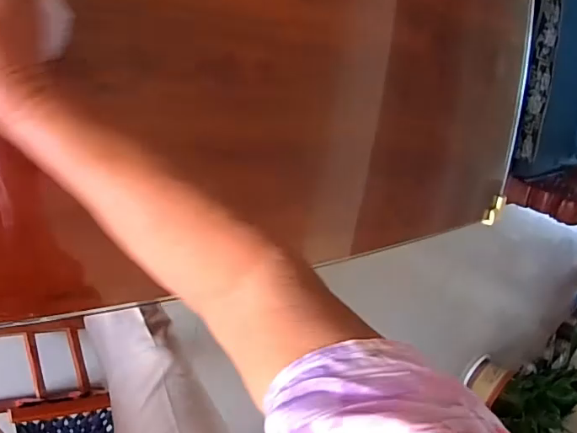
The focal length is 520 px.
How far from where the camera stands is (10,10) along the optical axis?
0.308 meters

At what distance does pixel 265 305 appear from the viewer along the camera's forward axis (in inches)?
12.51

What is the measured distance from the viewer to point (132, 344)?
71.3 centimetres

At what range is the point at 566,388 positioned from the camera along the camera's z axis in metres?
2.798

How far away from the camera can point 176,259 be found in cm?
33.4

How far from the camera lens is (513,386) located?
2.945 metres

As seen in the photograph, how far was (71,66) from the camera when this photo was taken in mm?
413
